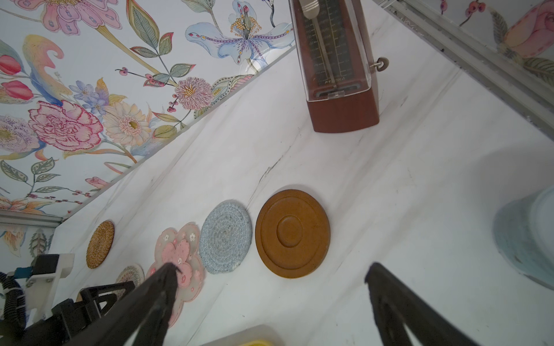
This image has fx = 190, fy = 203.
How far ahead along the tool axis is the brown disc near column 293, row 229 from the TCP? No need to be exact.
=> approximately 0.14 metres
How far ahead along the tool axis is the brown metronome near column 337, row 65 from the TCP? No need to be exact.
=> approximately 0.18 metres
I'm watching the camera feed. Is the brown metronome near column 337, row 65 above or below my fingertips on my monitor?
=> above
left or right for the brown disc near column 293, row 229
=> right
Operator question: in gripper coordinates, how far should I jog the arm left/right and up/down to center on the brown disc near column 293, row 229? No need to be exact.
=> 0.04 metres to the right and 0.11 metres down
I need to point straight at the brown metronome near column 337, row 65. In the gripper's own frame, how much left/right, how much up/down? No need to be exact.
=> 0.08 metres to the right and 0.08 metres up
